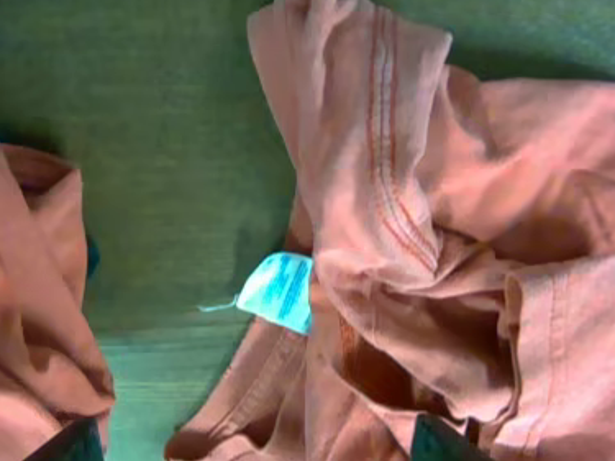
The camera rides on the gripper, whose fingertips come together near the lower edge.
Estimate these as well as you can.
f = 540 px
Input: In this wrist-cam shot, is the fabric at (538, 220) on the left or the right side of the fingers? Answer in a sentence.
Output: Horizontally, the fabric at (538, 220) is offset from the gripper to the right.
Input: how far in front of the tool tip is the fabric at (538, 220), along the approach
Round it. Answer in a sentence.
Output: Counting only the direction the gripper points, the fabric at (538, 220) is ahead of the jaw tips by 12 cm.
